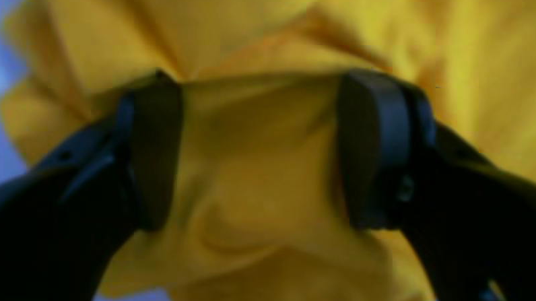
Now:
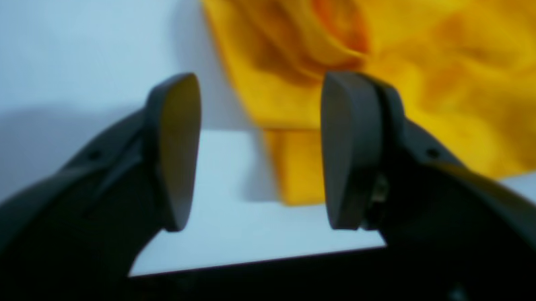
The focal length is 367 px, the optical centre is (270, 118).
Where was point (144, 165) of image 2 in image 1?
on the gripper
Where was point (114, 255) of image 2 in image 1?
on the gripper
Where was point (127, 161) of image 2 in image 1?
on the gripper
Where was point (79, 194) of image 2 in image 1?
on the gripper
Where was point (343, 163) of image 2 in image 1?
on the gripper
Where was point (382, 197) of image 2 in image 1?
on the gripper
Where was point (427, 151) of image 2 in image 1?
on the gripper
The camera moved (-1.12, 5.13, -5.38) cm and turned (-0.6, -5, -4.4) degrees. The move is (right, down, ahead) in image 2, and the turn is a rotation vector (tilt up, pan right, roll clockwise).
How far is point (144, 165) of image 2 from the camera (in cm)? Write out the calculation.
Same point in image 1: it moves with the camera, so can't triangulate
Estimated depth ≈ 8.5 cm
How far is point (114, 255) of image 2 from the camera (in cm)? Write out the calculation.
Same point in image 1: it moves with the camera, so can't triangulate
Estimated depth ≈ 7.9 cm
